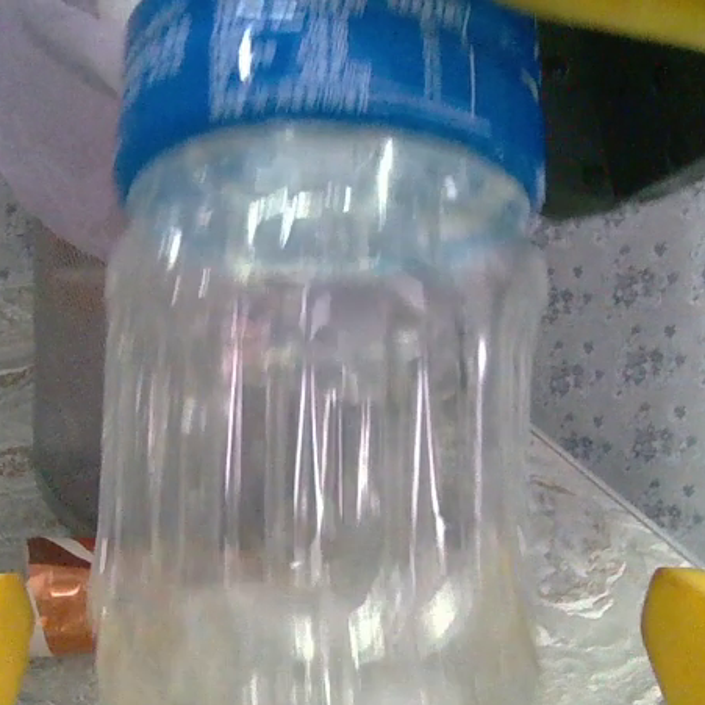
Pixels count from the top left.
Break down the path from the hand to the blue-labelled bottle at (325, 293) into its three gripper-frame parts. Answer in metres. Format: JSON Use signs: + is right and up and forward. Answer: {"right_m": -0.001, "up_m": 0.050, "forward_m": -0.002}
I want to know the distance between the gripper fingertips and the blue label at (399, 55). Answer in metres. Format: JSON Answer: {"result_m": 0.076}
